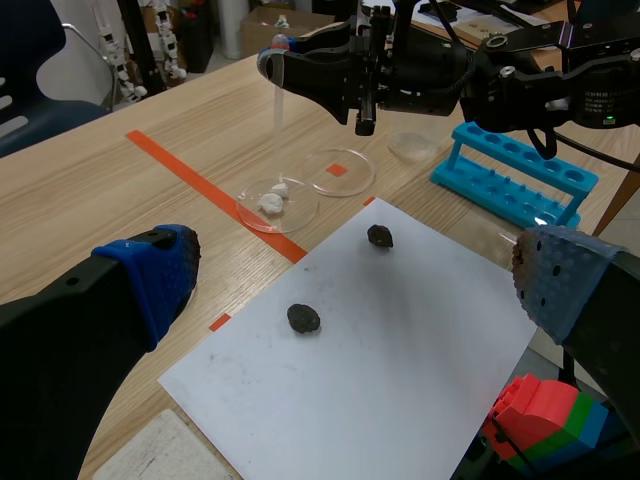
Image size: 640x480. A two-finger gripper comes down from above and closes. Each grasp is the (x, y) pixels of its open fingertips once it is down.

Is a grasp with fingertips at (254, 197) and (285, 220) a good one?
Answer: Yes

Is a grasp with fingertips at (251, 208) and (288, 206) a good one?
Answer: Yes

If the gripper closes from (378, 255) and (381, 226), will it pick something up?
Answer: Yes

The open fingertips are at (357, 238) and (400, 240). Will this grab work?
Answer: Yes

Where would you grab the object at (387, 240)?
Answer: [[348, 242], [410, 239]]

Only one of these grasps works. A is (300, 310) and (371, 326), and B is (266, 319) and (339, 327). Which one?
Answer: B

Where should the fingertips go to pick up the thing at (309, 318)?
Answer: [[302, 344], [303, 301]]

